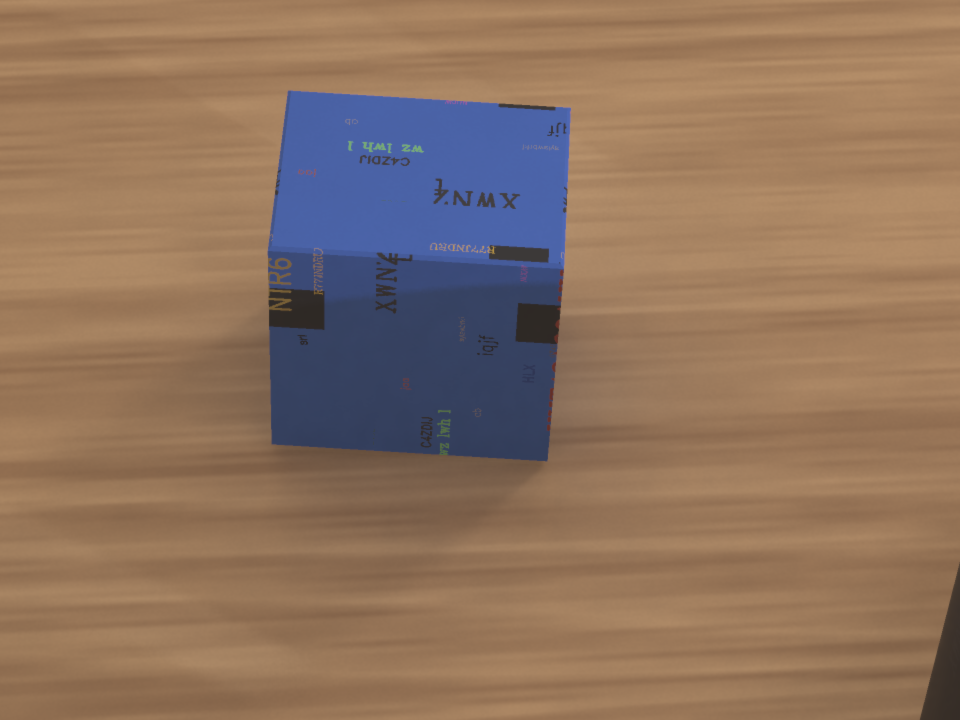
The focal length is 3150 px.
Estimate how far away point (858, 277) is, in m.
0.76
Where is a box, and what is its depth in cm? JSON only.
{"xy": [417, 275], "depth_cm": 67.2}
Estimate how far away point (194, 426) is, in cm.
72.2
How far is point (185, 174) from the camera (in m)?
0.77
